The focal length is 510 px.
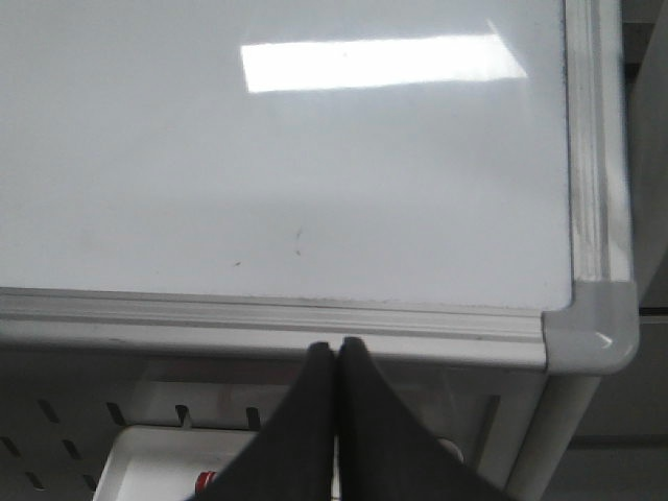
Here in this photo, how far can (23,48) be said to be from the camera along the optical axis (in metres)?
0.200

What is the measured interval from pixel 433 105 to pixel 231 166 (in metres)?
0.079

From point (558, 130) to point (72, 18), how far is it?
19.1cm

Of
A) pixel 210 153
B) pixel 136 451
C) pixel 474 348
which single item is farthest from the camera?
pixel 136 451

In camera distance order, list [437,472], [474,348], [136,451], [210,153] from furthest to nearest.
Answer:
[136,451], [210,153], [474,348], [437,472]

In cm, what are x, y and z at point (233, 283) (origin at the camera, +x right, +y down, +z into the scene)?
(-3.7, 1.6, 18.2)

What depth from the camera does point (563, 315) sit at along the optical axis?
0.174 metres

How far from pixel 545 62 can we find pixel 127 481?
304 millimetres

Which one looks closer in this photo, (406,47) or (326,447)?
(326,447)

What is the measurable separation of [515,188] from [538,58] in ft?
0.167

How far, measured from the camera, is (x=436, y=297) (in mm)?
178

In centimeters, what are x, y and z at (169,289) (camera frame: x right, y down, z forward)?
(-6.0, 1.8, 18.2)

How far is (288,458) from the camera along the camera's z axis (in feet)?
0.229

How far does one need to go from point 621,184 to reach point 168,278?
0.164 metres

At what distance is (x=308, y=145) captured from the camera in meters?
0.192

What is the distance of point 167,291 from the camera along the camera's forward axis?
0.596 feet

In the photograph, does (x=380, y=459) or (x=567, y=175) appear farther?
(x=567, y=175)

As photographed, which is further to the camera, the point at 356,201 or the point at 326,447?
the point at 356,201

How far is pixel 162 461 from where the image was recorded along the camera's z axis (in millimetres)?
306

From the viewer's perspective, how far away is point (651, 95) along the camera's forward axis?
179mm

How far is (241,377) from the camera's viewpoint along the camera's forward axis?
0.626 feet

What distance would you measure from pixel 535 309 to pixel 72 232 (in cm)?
16.7

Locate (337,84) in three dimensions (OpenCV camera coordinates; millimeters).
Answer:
(0, -59, 195)
